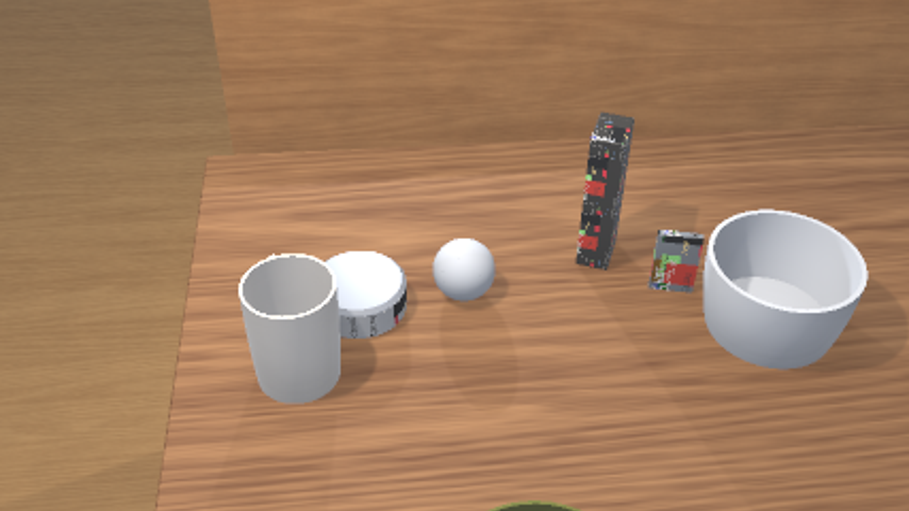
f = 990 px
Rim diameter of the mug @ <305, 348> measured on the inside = 7.0 cm
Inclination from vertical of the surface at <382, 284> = 90°
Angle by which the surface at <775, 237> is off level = 85°
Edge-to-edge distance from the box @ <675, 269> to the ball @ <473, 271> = 14.6 cm
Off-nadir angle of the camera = 49°
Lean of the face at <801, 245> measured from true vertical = 5°
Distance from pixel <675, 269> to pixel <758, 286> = 8.5 cm
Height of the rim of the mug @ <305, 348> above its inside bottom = 9.3 cm
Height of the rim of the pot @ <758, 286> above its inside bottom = 7.1 cm
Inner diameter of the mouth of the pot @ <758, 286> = 12.6 cm
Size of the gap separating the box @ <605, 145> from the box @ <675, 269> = 4.1 cm
